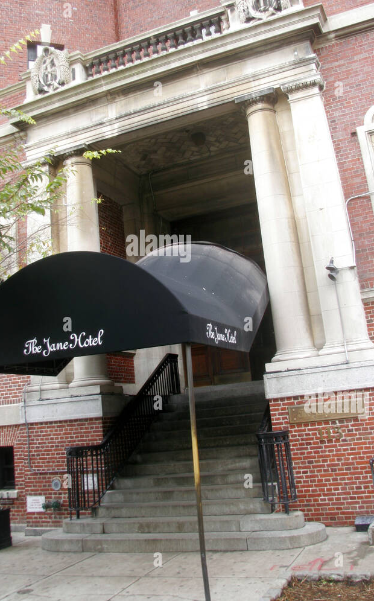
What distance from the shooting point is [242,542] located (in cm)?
815

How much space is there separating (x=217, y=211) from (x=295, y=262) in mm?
6001

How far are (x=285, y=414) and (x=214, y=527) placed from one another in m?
2.11

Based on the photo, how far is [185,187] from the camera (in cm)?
1501

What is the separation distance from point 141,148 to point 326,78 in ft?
14.4

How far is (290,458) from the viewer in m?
9.11

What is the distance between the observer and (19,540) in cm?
1100

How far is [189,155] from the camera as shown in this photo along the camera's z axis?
14.0 meters

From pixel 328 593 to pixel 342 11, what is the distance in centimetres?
995

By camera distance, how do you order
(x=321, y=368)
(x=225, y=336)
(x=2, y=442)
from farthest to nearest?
(x=2, y=442) → (x=321, y=368) → (x=225, y=336)

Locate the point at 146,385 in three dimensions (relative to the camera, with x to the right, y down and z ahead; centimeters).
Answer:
(-88, 183, 1243)

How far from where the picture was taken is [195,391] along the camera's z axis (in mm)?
13528

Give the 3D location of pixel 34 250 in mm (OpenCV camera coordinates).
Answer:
(-3222, -1063, 11889)

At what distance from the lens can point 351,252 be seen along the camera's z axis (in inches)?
386

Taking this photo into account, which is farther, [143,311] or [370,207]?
[370,207]

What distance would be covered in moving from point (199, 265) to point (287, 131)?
3.68 meters

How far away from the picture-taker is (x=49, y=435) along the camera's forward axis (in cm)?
1154

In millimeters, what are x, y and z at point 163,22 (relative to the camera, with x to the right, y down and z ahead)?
(-693, -8335, 16810)

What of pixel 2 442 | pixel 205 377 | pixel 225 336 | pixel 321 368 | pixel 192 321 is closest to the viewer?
pixel 192 321

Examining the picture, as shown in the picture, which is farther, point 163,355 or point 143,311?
point 163,355

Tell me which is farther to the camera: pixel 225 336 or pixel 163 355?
pixel 163 355

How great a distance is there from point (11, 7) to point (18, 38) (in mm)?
1122

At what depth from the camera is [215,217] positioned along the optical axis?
15.9 metres
